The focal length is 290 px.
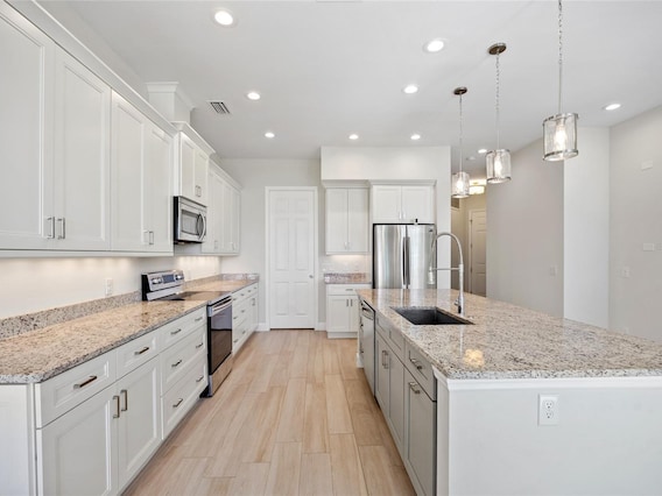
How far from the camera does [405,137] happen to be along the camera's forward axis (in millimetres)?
4097

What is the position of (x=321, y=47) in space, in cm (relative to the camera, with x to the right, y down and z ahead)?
(-8, -153, 221)

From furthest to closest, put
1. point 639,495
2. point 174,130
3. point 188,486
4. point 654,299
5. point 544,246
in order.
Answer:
point 544,246, point 654,299, point 174,130, point 188,486, point 639,495

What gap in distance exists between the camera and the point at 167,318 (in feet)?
6.38

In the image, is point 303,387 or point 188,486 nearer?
point 188,486

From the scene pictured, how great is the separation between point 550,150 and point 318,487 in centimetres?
244

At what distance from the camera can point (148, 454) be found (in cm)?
171

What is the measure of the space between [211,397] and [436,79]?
3.61 m

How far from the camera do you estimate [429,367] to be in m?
1.30

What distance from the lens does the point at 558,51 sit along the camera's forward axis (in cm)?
230

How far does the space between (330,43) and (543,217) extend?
3.86 m

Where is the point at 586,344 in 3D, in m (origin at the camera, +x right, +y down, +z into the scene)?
(1.21, 0.46, 1.40)

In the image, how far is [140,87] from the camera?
2609 mm

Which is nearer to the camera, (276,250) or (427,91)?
(427,91)

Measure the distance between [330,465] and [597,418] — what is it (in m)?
1.47

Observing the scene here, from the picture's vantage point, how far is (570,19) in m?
1.99

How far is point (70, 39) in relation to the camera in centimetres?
149

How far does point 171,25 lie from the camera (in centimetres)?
197

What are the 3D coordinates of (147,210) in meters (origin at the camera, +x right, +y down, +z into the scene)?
(-1.43, -0.29, 2.23)

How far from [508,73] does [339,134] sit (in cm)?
197

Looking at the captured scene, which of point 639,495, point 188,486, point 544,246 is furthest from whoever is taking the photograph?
point 544,246

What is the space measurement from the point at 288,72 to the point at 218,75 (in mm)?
622

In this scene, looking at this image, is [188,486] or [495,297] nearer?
[188,486]
